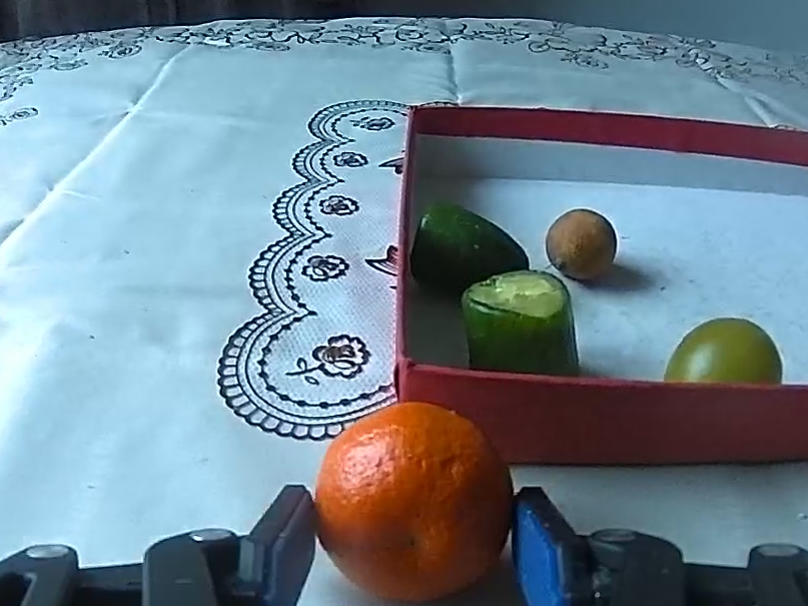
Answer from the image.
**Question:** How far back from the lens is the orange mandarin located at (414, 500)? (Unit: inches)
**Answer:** about 5.4 inches

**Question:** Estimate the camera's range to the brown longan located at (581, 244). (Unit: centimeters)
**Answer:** about 26.1 centimeters

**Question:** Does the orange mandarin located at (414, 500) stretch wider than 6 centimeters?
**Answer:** no

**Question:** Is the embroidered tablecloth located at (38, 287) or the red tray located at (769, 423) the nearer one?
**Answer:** the red tray

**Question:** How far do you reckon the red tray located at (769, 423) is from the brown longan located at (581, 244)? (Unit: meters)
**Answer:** about 0.101 meters

